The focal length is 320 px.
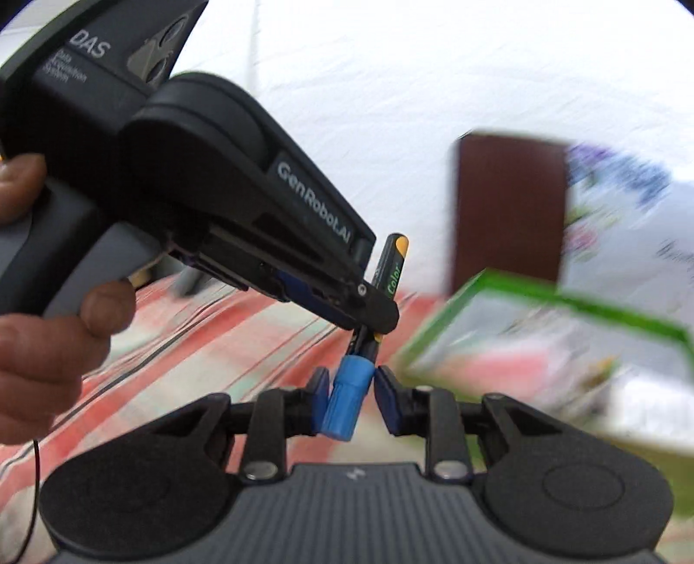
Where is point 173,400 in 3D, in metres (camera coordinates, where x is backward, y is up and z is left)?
(-0.261, -0.095, 0.173)

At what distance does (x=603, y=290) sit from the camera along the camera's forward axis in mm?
364

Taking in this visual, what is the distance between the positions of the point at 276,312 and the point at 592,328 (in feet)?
1.298

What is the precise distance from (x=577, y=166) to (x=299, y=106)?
1.483 feet

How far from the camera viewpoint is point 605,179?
1.026 ft

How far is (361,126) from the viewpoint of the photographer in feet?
1.503

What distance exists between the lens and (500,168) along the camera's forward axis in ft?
1.259

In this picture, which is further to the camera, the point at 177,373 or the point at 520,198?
the point at 520,198

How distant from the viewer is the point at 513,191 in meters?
0.386

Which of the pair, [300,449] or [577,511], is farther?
[300,449]

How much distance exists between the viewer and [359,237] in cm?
10.0

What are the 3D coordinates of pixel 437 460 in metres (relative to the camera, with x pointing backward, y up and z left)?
(-0.060, -0.034, -0.017)

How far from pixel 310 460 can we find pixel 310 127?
1.641 ft

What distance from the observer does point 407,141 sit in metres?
0.438

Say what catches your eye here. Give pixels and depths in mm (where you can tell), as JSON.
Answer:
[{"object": "green box", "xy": [542, 300], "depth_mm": 309}, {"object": "blue cap", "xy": [347, 401], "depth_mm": 127}, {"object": "marker", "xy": [391, 265]}]

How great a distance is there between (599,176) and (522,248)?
15.9 cm

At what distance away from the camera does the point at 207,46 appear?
1.629 ft

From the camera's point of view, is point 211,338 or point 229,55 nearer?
point 211,338
